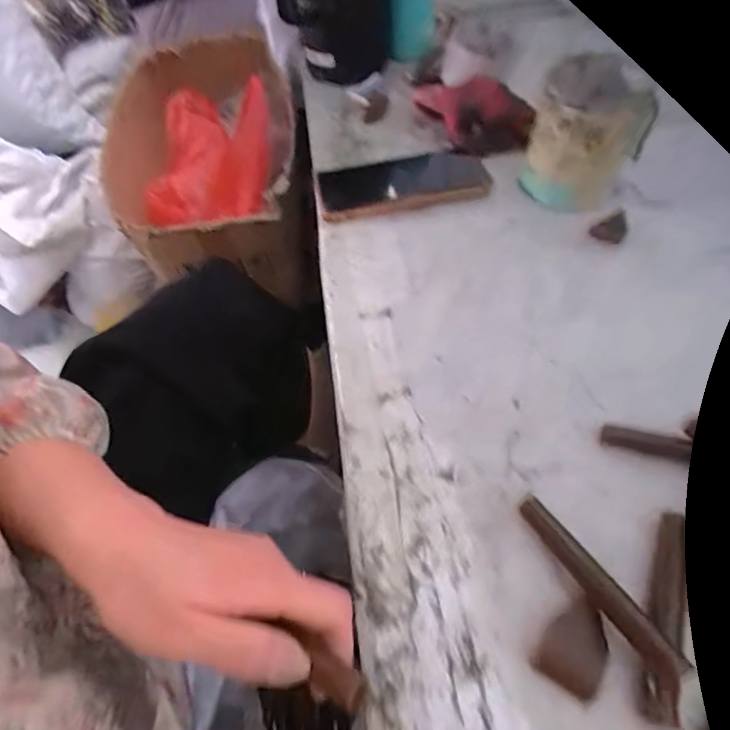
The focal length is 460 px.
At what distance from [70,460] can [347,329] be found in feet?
0.651

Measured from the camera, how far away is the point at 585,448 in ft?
0.929

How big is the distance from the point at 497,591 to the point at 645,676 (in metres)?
0.070

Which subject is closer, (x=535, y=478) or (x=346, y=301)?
(x=535, y=478)

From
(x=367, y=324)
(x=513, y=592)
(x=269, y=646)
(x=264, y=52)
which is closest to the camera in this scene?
(x=269, y=646)

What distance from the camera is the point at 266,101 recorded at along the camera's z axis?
2.615 feet

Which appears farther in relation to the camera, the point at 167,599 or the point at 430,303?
the point at 430,303

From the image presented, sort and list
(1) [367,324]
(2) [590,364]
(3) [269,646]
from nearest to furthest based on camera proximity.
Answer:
(3) [269,646] → (2) [590,364] → (1) [367,324]

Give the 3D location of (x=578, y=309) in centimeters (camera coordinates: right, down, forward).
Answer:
(16.1, -4.2, 34.8)

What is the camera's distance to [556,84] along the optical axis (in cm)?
37.6

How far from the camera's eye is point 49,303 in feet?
3.433

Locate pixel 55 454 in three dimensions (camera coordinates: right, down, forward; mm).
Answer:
(-175, 51, 260)

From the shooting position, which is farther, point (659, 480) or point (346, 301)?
point (346, 301)

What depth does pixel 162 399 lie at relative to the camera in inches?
18.56

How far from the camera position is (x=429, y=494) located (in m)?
0.271

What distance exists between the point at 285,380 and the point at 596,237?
1.069 ft

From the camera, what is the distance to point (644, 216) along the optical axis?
0.398 metres

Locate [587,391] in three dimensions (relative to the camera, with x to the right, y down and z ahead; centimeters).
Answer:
(14.8, 1.7, 30.6)

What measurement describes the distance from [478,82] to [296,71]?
1.052 feet

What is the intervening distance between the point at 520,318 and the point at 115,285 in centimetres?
85.5

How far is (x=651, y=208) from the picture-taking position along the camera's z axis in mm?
402

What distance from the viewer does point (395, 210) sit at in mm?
430

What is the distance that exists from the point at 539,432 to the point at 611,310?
11.9 centimetres
